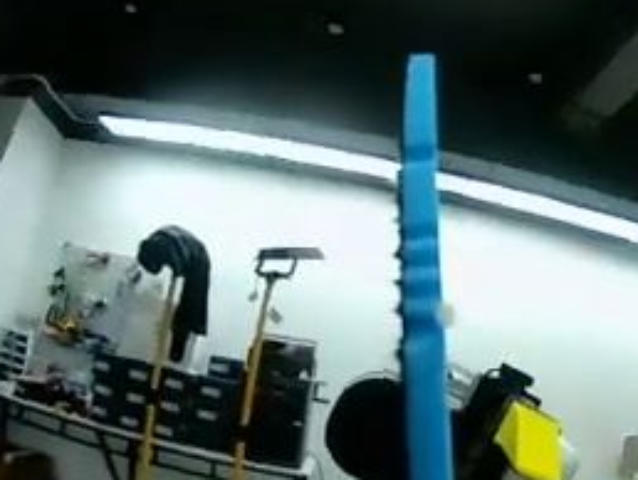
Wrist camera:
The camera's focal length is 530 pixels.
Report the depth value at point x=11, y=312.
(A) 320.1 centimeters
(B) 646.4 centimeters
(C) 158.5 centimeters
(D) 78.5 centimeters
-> A
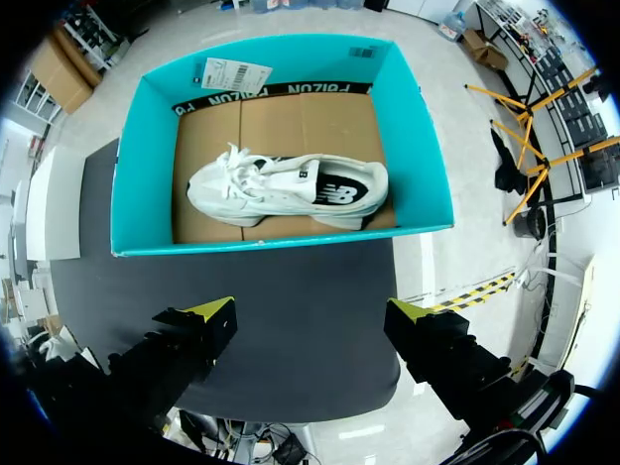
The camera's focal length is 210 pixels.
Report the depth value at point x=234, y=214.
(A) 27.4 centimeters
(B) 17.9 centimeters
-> A
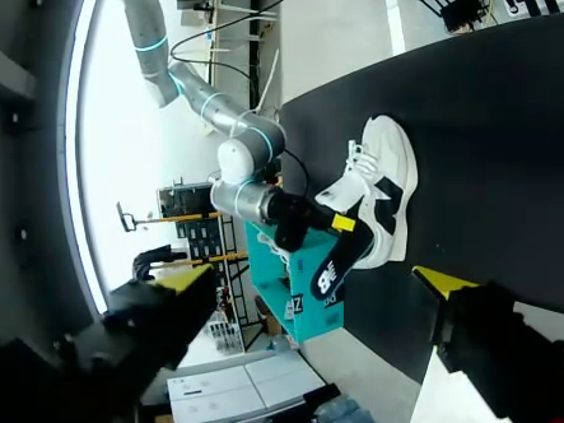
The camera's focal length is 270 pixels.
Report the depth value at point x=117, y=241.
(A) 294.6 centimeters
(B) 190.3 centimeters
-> A
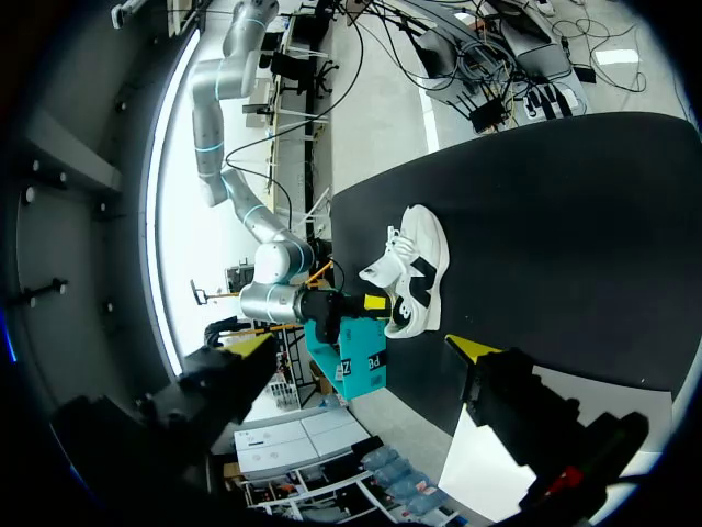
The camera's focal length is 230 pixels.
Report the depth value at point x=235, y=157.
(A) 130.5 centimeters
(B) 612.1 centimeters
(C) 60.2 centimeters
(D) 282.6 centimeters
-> D
